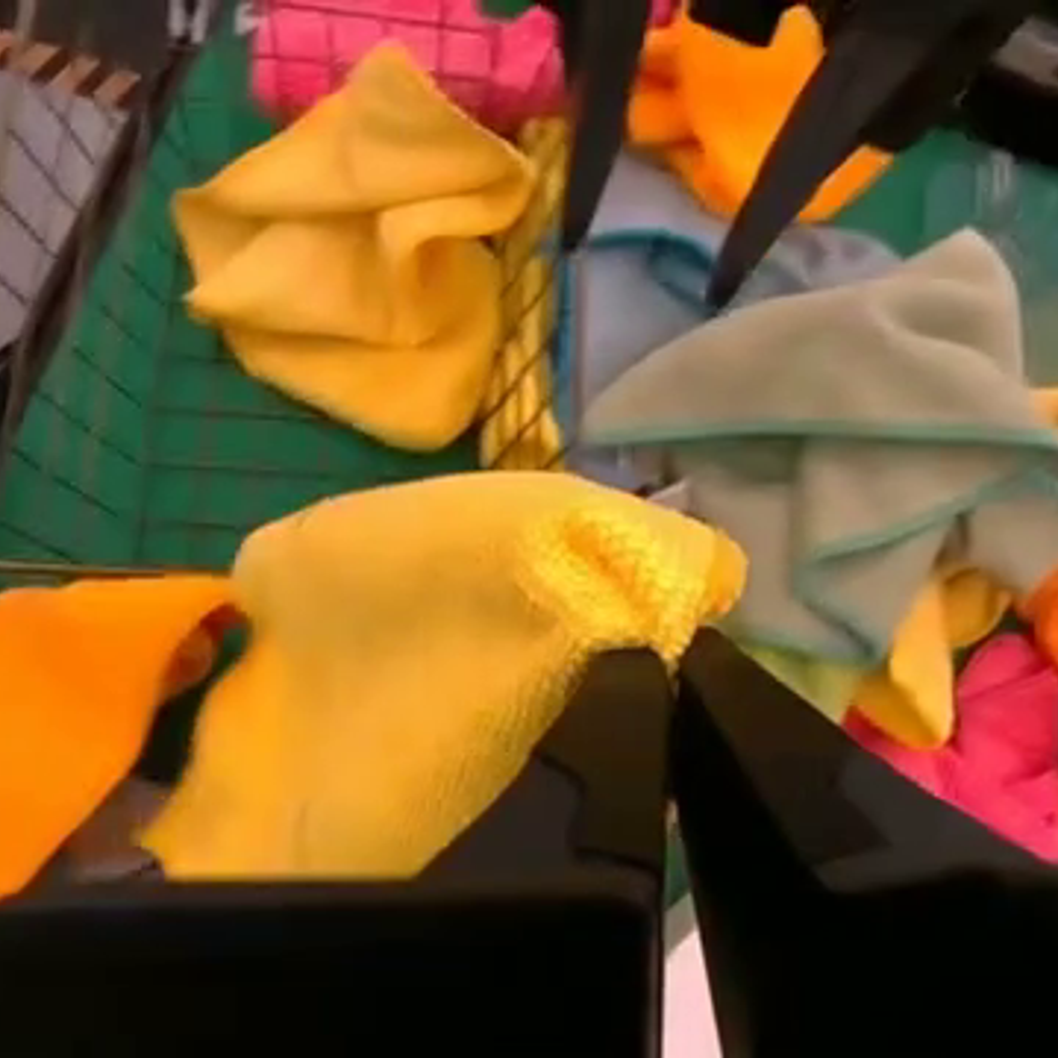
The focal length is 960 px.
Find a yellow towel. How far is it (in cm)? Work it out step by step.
Position in the image: (345, 268)
Edges: (262, 378), (480, 131)
Span in pixels = √((480 - 262)² + (378 - 131)²) = 329 px
Actual span ≈ 15.9 cm
Distance from the camera = focal length · actual span / span in pixels = 960 · 15.9 / 329 = 46.4 cm
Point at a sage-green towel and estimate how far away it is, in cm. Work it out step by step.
Position in the image: (836, 409)
Edges: (770, 300), (910, 598)
Span in pixels = √((910 - 770)² + (598 - 300)²) = 329 px
Actual span ≈ 14.2 cm
Distance from the camera = focal length · actual span / span in pixels = 960 · 14.2 / 329 = 41.4 cm
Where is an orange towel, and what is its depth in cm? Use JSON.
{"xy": [19, 695], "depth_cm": 31.7}
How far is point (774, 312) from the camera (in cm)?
41.9
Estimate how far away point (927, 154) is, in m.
0.571
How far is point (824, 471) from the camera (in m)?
0.413
